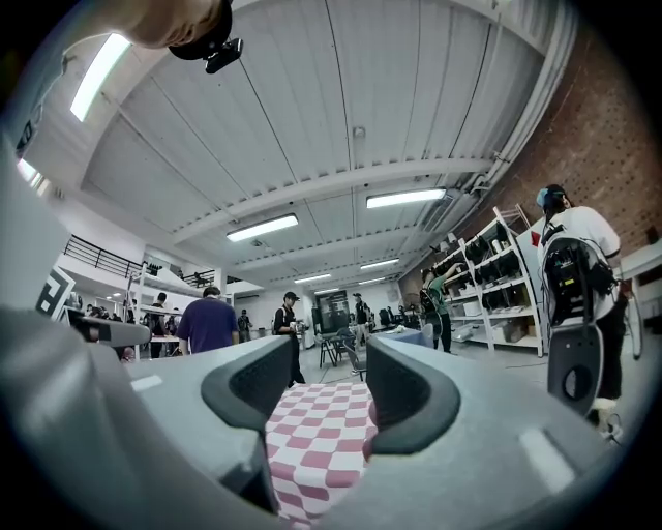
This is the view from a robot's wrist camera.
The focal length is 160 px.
Operator: Please report the distance between the lens and the spot at pixel x=370, y=160. (Unit: centimeters) Reply in plain English.
Robot: The spot at pixel x=370, y=160 has a depth from the camera of 175cm.
Operator: Please report the distance between the lens and the spot at pixel x=324, y=190. (Unit: centimeters) Reply in plain English.
Robot: The spot at pixel x=324, y=190 has a depth from the camera of 191cm.
Operator: Please report the distance between the lens and the spot at pixel x=327, y=316. (Unit: centimeters) Reply in plain English.
Robot: The spot at pixel x=327, y=316 has a depth from the camera of 457cm.
Operator: Please report the distance between the lens and the spot at pixel x=378, y=293. (Unit: centimeters) Reply in plain English.
Robot: The spot at pixel x=378, y=293 has a depth from the camera of 492cm.
Operator: Please report the distance between the lens and the spot at pixel x=419, y=212. (Unit: centimeters) Reply in plain English.
Robot: The spot at pixel x=419, y=212 has a depth from the camera of 296cm.
Operator: Please report the distance between the lens and the spot at pixel x=444, y=252. (Unit: centimeters) Reply in plain English.
Robot: The spot at pixel x=444, y=252 has a depth from the camera of 322cm.
